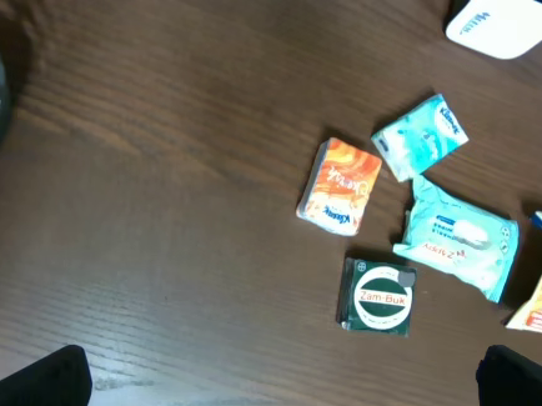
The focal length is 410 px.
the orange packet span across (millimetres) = 55
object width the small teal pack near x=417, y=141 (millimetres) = 51
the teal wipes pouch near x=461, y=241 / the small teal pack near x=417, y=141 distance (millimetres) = 100
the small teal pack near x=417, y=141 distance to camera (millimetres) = 367
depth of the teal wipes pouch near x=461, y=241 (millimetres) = 370
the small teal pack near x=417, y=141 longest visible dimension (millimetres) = 76
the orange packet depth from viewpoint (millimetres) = 351
